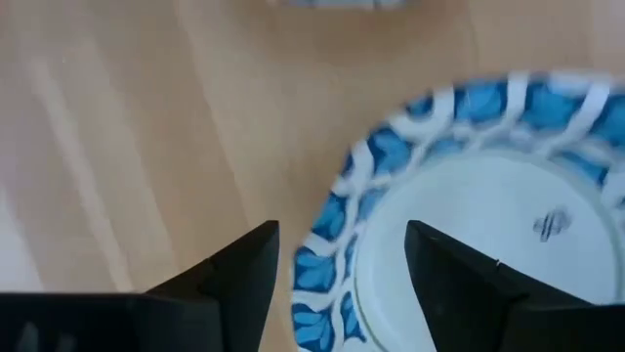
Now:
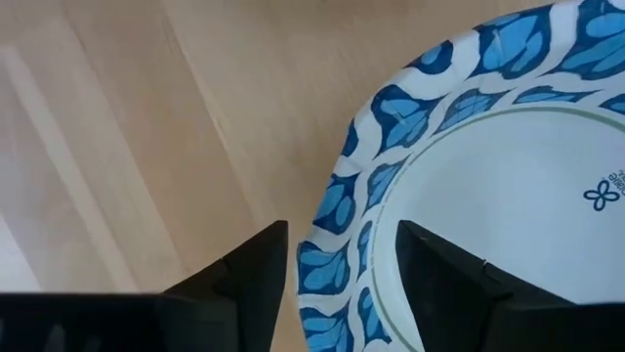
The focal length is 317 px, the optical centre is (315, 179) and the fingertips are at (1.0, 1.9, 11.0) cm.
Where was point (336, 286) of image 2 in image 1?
[325, 287]
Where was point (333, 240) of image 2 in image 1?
[326, 246]
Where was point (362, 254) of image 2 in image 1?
[348, 262]
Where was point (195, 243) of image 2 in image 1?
[192, 245]
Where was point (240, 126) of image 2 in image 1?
[243, 141]
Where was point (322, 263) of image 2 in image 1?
[315, 265]
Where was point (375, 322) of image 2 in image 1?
[354, 322]
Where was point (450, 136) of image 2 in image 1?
[430, 170]
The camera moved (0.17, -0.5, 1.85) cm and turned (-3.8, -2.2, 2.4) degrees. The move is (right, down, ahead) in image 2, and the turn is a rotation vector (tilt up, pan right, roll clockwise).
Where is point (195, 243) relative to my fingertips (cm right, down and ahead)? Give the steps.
Same point in image 1: (192, 245)
Lens distortion: small
With the camera's turn undone = (192, 245) rotated by (3.8, 2.2, -2.4) degrees = (210, 227)
Parallax in y = 227 - 243 = -16 px
Pixels from centre = 227 - 179 = 48 px
Depth = (focal length * move down - pixels from centre * move ahead) / parallax = (317 * (-0.5) - 48 * 1.85) / (-16) = (-158.5 - 88.8) / (-16) = -247.3 / (-16) = 15.5 cm
Right of the camera = (x - centre x) * depth / focal length = (195 - 315) * 15.5 / 317 = -5.9 cm
Down from the camera = (y - centre y) * depth / focal length = (243 - 179) * 15.5 / 317 = 3.1 cm
Offset = (right, down, depth) - fingertips = (-5.9, 3.1, 15.5) - (1.0, 1.9, 11.0) = (-6.9, 1.2, 4.5) cm
Between the fingers? no
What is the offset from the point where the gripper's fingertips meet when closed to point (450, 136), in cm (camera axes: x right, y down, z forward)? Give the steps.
Same point in image 1: (430, 170)
Lens distortion: small
With the camera's turn undone = (430, 170) rotated by (3.8, 2.2, -2.4) degrees = (444, 143)
Parallax in y = 143 - 136 = 7 px, too small to triangulate
Depth ≈ 12.0 cm
Right of the camera = (x - centre x) * depth / focal length = (450 - 315) * 12.0 / 317 = 5.1 cm
Down from the camera = (y - centre y) * depth / focal length = (136 - 179) * 12.0 / 317 = -1.6 cm
Offset = (right, down, depth) - fingertips = (5.1, -1.6, 12.0) - (1.0, 1.9, 11.0) = (4.1, -3.5, 1.0) cm
Between the fingers? no
